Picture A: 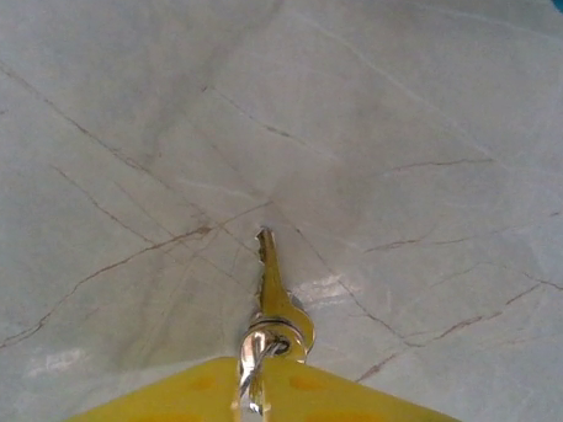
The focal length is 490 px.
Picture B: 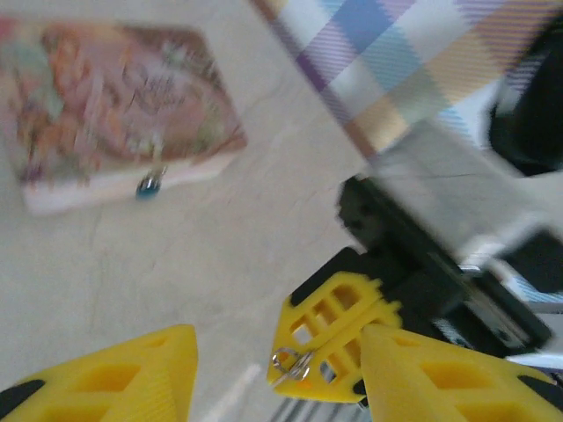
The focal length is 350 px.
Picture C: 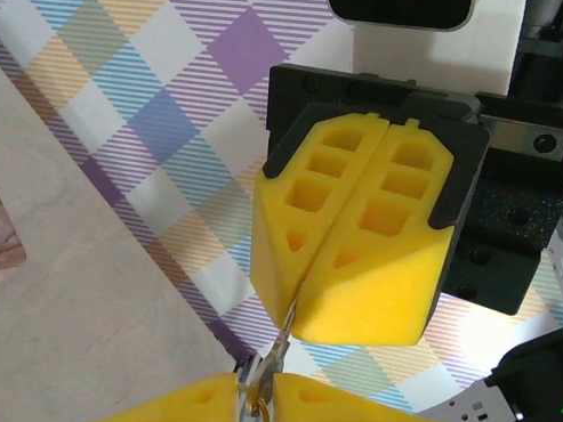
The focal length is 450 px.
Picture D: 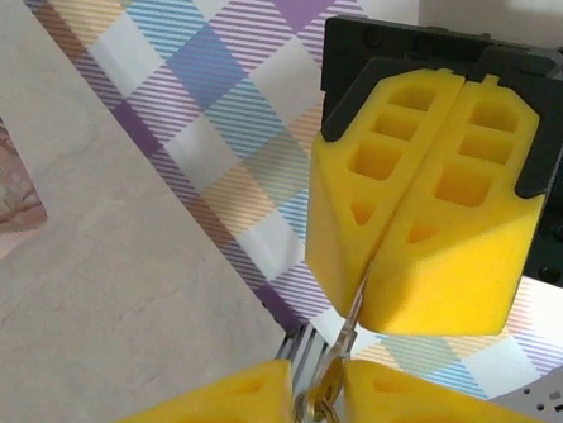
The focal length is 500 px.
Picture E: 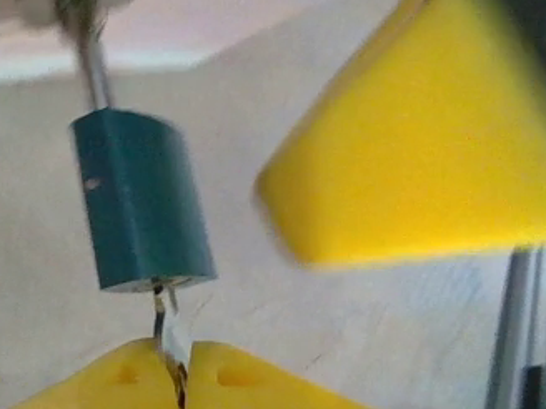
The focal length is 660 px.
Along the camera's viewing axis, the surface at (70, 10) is 0.091 metres out.
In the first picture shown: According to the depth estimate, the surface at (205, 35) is 0.081 metres from the camera.
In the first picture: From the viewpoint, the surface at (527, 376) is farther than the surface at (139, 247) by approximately 0.039 metres.
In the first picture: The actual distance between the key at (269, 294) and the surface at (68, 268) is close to 0.039 metres.
